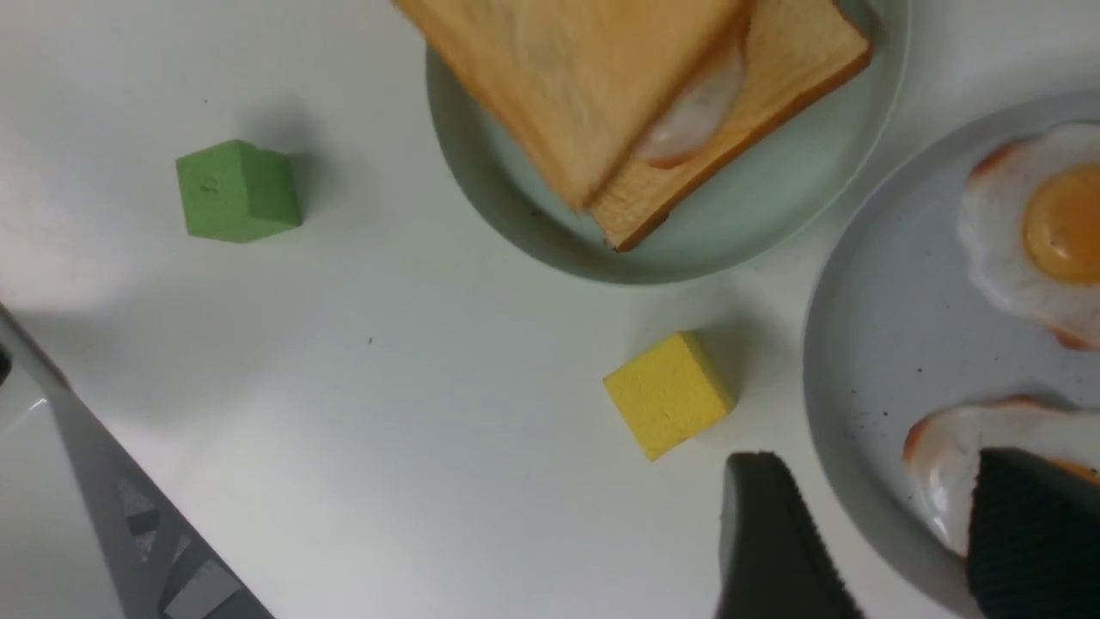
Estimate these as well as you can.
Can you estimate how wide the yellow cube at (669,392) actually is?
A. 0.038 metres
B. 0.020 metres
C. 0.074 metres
A
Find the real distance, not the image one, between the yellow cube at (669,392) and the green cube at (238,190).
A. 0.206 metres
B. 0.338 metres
A
